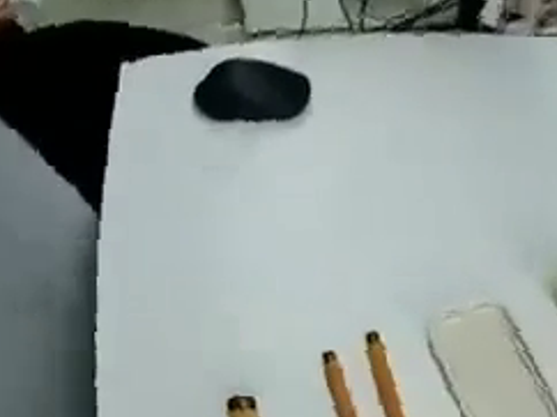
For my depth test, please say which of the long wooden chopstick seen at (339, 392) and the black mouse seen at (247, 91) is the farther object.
The black mouse lies farther out.
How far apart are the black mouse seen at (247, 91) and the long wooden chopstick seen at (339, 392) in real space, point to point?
About 10.3 inches.
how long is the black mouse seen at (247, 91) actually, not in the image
Somewhere around 3.8 inches.
